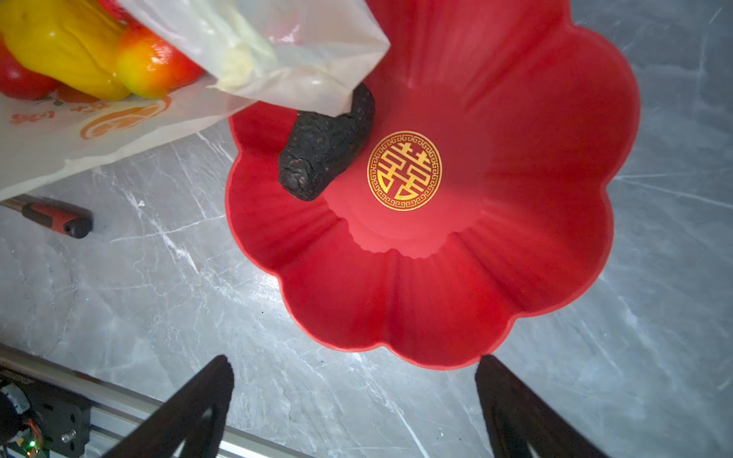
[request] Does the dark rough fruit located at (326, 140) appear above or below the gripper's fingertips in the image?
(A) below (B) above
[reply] B
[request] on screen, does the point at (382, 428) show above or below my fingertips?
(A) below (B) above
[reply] A
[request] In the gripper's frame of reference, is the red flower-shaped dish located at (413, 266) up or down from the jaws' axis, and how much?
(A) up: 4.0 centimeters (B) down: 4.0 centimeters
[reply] B
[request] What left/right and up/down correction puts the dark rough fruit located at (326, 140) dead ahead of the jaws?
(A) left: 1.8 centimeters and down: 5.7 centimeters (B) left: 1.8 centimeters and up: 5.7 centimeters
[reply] B
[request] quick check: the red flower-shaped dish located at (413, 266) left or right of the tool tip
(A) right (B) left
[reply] A
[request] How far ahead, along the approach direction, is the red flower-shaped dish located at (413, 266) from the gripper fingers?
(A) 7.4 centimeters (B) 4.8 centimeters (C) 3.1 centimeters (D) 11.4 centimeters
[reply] D
